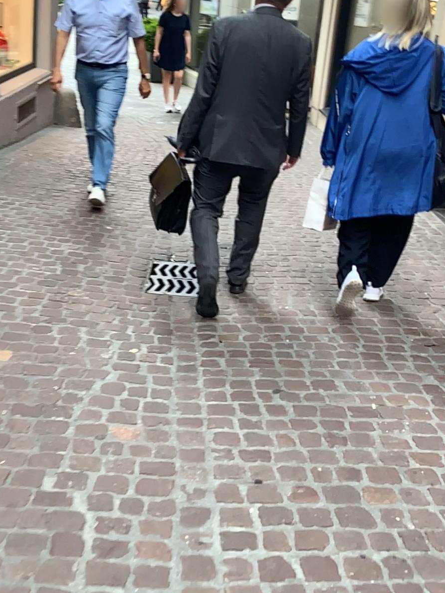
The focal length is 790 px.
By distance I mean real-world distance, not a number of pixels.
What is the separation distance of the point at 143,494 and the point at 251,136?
6.10ft

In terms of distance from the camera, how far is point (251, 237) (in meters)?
3.98

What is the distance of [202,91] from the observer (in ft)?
11.9

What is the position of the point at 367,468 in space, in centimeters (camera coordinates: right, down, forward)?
(47, 56, 259)

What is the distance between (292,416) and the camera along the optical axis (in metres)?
2.92

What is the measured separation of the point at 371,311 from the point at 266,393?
113cm

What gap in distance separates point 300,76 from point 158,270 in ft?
4.10

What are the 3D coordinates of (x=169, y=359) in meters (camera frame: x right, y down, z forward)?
(-0.22, 0.26, 3.31)

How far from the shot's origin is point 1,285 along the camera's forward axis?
387 centimetres

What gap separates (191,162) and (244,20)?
2.26 feet

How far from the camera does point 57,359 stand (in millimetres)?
3165

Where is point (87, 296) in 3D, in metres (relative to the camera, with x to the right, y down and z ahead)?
(-0.66, 0.00, 3.88)

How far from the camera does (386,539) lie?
2232mm

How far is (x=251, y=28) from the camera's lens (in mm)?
3492

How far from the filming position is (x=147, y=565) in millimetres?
2065

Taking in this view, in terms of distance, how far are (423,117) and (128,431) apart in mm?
2016

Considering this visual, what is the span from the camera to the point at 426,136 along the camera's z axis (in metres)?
3.65
